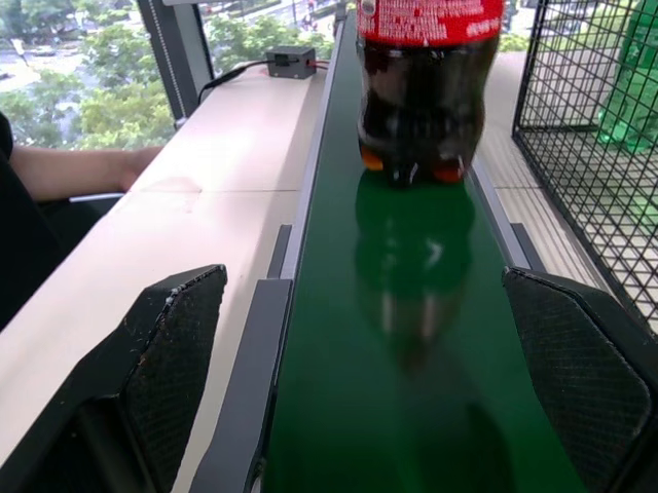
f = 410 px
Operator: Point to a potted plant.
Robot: I'd need a view that shows the potted plant, and this one doesn't.
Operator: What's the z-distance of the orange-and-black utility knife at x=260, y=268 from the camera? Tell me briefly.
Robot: I can't spot any orange-and-black utility knife.
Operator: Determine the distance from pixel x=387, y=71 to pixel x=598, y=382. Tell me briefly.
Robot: Approximately 14.5 centimeters.
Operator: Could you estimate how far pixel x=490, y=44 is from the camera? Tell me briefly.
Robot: Maybe 16.3 centimeters.
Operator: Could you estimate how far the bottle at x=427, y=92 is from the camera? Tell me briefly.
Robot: Approximately 17.2 centimeters.
